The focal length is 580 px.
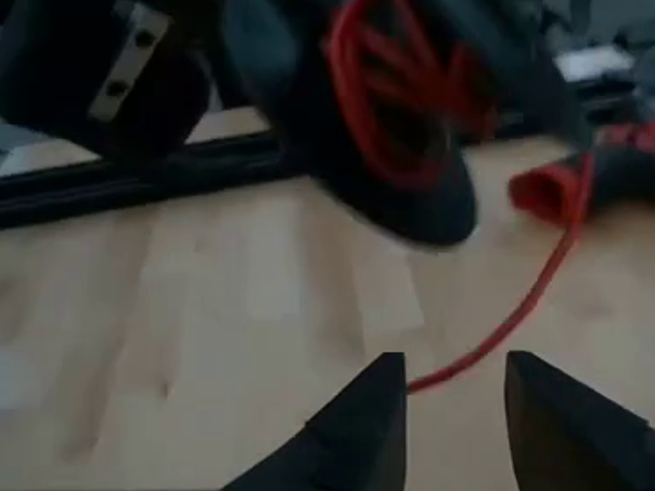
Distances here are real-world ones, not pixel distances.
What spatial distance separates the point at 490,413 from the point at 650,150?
256 mm

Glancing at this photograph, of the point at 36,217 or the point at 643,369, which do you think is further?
the point at 36,217

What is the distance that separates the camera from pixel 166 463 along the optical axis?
34.2 cm

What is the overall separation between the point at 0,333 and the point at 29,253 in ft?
0.338

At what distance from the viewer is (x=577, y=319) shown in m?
0.369

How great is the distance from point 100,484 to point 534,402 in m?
0.325

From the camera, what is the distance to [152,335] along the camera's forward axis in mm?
431

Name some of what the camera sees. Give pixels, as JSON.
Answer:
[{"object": "trailing cord", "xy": [511, 317]}]

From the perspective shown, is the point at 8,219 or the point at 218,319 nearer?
the point at 218,319

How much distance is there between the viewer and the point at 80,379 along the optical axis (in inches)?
16.08

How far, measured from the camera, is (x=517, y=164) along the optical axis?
526 mm

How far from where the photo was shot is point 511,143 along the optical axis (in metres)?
0.556

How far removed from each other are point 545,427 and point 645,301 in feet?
1.144

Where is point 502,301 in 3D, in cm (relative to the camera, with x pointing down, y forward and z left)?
(3.9, 39.3, -12.4)

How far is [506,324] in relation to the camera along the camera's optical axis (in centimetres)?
37.6

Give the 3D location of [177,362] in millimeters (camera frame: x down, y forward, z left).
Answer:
(80, 405, 101)

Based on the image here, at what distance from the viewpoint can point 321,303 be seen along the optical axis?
425 mm

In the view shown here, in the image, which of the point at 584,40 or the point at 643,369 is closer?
the point at 643,369
